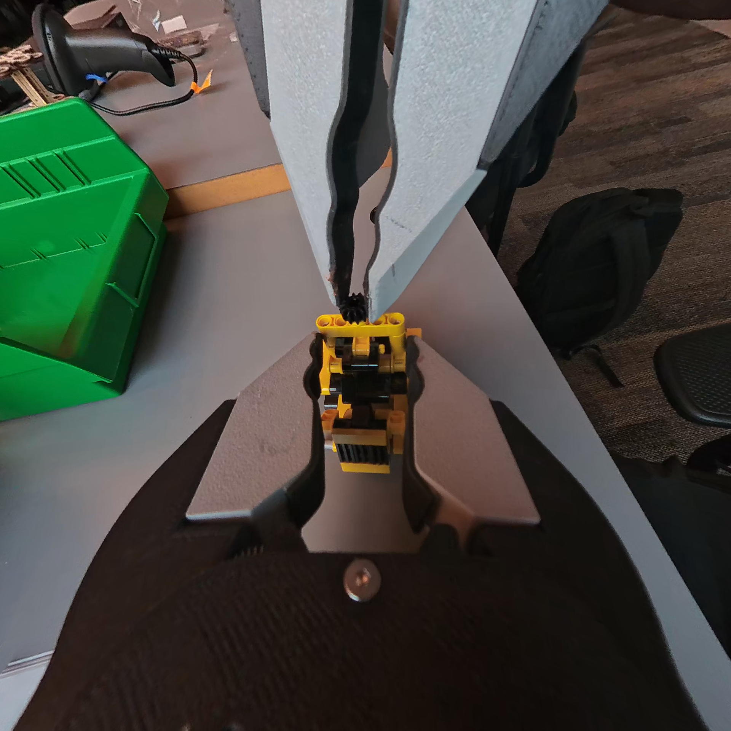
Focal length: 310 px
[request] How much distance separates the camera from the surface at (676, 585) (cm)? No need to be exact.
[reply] 12
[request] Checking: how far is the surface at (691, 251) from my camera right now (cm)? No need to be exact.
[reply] 110
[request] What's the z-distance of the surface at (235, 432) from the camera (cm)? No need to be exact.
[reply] 8
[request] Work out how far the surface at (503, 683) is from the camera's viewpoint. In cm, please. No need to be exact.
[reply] 4
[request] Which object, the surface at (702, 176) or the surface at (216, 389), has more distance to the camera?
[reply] surface at (702, 176)
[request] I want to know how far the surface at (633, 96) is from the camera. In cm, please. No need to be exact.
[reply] 164
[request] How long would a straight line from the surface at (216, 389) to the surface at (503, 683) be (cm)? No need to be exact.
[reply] 20
